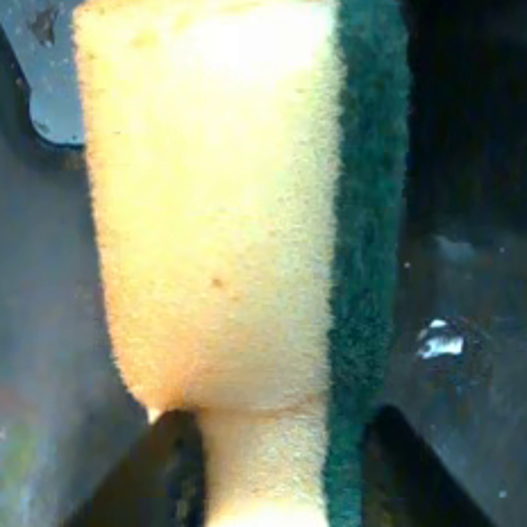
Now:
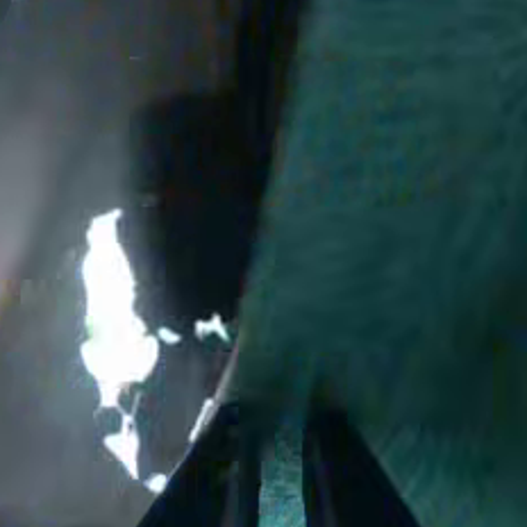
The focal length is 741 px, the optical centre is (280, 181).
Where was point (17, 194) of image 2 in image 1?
out of view
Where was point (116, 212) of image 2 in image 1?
[48, 383]
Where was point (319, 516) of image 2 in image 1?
on the gripper
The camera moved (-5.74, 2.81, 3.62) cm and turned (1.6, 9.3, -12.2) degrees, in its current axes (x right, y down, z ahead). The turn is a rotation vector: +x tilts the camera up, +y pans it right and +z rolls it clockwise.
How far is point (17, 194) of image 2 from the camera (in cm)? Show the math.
In image 1: out of view, so can't triangulate
Depth: about 10.6 cm
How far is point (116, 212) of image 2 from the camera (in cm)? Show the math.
In image 1: (48, 383)
Lens distortion: small
With the camera's turn undone = (48, 383) rotated by (-1.6, -9.3, 12.2) degrees = (-138, 349)
Parallax in x = -138 - 116 = -254 px
Pixels from centre = -138 - 280 = -418 px
Depth = (focal length * move right - pixels from centre * move ahead) / parallax = (741 * (-5.74) - (-418) * 3.62) / (-254) = (-4253.34 - (-1513.16)) / (-254) = -2740.18 / (-254) = 10.8 cm
